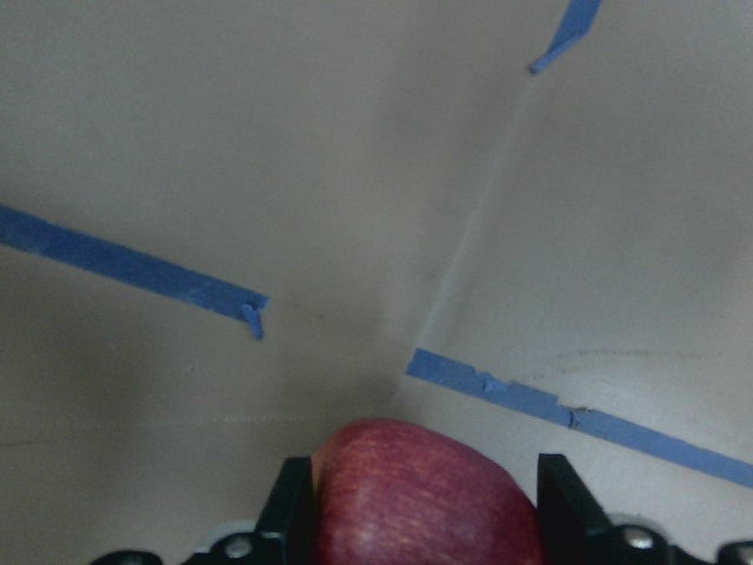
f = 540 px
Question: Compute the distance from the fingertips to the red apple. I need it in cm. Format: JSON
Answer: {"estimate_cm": 2.5}

